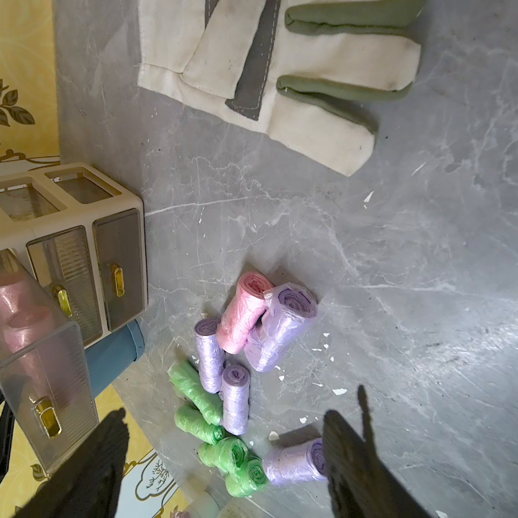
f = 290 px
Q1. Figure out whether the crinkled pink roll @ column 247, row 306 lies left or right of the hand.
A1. right

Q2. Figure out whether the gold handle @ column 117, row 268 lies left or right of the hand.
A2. left

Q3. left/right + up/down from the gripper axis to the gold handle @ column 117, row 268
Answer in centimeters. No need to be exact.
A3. 14 left; 10 down

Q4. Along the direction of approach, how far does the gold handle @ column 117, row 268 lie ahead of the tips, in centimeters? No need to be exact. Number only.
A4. 30

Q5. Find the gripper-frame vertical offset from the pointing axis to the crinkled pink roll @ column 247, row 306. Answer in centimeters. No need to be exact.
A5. 8 down

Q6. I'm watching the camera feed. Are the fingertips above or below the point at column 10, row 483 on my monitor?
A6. above

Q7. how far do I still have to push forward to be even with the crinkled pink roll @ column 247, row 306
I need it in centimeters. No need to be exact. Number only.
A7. 18

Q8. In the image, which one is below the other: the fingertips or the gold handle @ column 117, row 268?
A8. the fingertips

